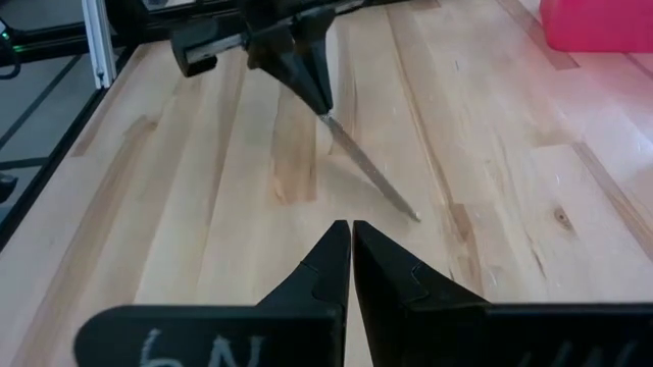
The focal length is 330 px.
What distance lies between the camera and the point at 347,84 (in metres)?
0.362

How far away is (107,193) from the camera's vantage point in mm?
308

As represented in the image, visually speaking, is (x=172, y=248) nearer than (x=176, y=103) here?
Yes

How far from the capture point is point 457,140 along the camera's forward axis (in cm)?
28.7

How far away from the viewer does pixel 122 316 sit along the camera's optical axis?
35mm

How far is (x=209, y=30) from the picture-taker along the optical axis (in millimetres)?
240

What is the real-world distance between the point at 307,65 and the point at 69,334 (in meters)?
0.262

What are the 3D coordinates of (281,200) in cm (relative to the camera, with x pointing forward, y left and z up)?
(27.3, 3.5, -1.5)

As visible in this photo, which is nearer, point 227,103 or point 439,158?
point 439,158

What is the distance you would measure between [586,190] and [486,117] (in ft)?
0.322

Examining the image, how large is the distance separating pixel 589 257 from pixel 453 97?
178mm

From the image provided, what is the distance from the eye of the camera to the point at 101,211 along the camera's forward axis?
294 mm

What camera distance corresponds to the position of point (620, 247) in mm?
209

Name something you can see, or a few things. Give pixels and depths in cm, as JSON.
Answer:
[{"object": "knife", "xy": [369, 175], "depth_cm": 27.7}]

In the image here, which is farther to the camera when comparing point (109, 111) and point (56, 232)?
point (109, 111)

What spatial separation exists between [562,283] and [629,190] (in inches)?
3.77

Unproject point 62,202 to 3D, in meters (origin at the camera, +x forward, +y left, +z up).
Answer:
(0.308, 0.244, -0.019)

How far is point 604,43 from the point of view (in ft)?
1.059
